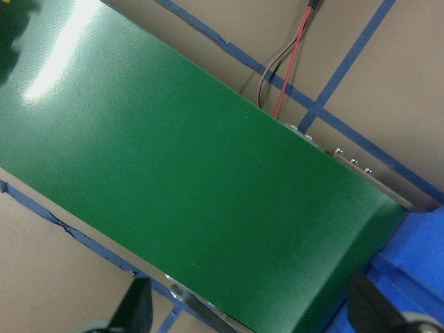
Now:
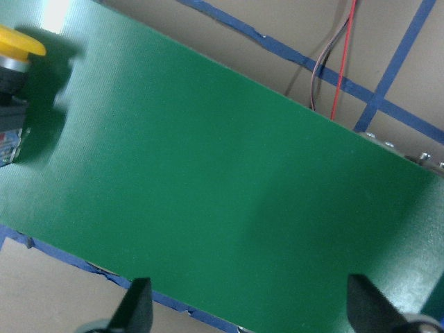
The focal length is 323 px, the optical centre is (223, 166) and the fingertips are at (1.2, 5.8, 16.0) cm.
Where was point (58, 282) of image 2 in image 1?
[21, 228]
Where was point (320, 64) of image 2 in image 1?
[270, 71]
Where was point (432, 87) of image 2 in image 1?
[365, 104]
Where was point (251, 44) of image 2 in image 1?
[216, 47]
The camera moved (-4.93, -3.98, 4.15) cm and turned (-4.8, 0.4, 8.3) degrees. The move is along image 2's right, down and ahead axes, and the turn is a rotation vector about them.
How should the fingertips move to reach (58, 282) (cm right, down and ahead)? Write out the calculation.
In image 1: (21, 228)
Lens distortion: small
Without the rotation = (21, 228) rotated by (4.8, -0.4, -8.3) degrees = (30, 229)
Shift in y = 229 - 282 = -53 px
Pixels from centre = 229 - 166 = 63 px
Depth = (focal length * move down - pixels from centre * move ahead) / shift = (323 * (-3.98) - 63 * 4.15) / (-53) = (-1285.54 - 261.45) / (-53) = -1546.99 / (-53) = 29.2 cm
Right of the camera = (x - centre x) * depth / focal length = (58 - 223) * 29.2 / 323 = -14.9 cm
Down from the camera = (y - centre y) * depth / focal length = (282 - 166) * 29.2 / 323 = 10.5 cm
Offset = (right, down, depth) - fingertips = (-14.9, 10.5, 29.2) - (1.2, 5.8, 16.0) = (-16.1, 4.7, 13.2) cm
Would closing now pinch that exact spot? no
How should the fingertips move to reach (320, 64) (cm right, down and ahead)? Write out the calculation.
In image 1: (270, 71)
Lens distortion: small
Without the rotation = (270, 71) rotated by (4.8, -0.4, -8.3) degrees = (252, 35)
Shift in x = 252 - 320 = -68 px
Pixels from centre = 252 - 223 = 29 px
Depth = (focal length * move right - pixels from centre * move ahead) / shift = (323 * (-4.93) - 29 * 4.15) / (-68) = (-1592.39 - 120.35) / (-68) = -1712.74 / (-68) = 25.2 cm
Right of the camera = (x - centre x) * depth / focal length = (320 - 223) * 25.2 / 323 = 7.6 cm
Down from the camera = (y - centre y) * depth / focal length = (64 - 166) * 25.2 / 323 = -8.0 cm
Offset = (right, down, depth) - fingertips = (7.6, -8.0, 25.2) - (1.2, 5.8, 16.0) = (6.4, -13.8, 9.2) cm
Would closing now pinch that exact spot? no
